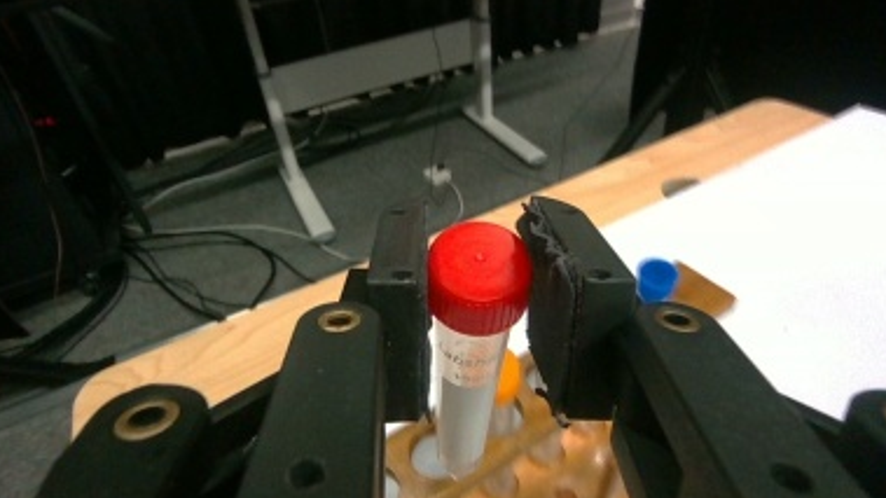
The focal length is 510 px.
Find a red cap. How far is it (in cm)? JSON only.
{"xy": [480, 258], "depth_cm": 8.8}
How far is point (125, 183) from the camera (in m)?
1.305
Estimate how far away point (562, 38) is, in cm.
245.4
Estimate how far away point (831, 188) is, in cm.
45.0
